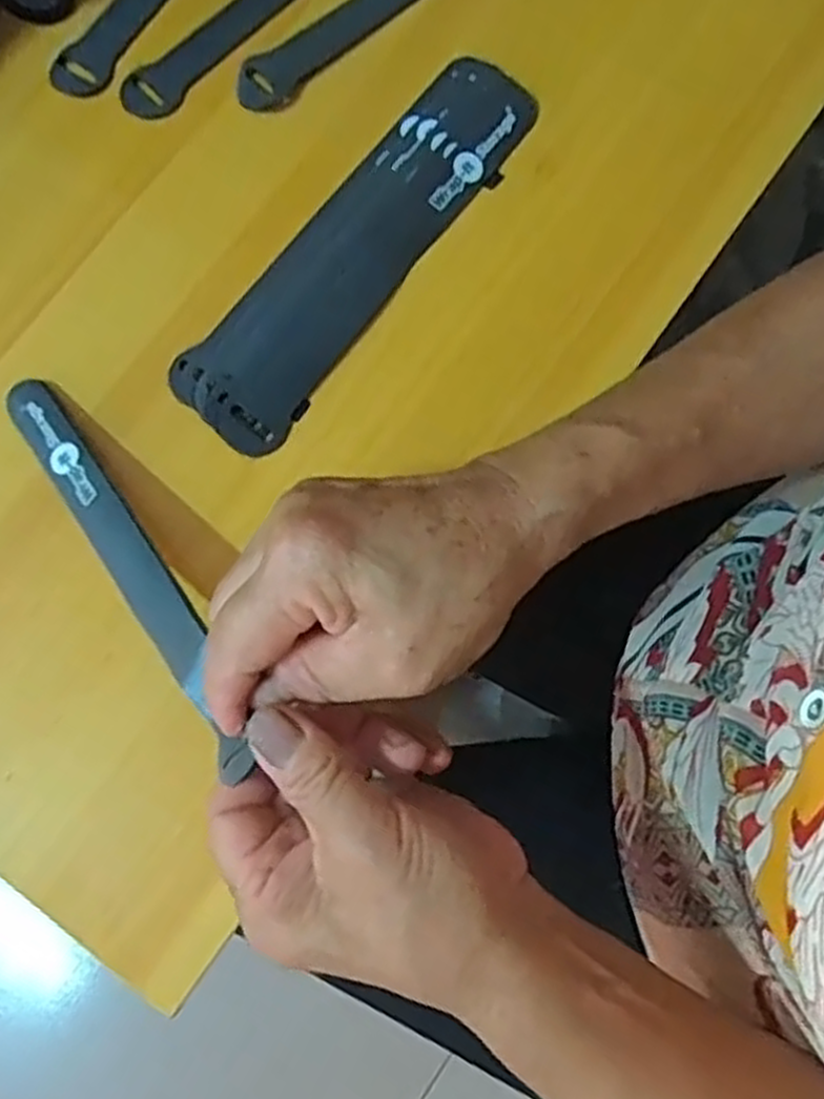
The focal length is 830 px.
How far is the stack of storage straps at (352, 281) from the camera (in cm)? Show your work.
Endpoints: (520, 87), (208, 424)
Real size ≈ 19.4 cm
Size in pixels = sqrt((520 - 208)^2 + (424 - 87)^2) = 459 px
Distance = focal length * real size / size in pixels = 830 * 19.4 / 459 = 35.1 cm
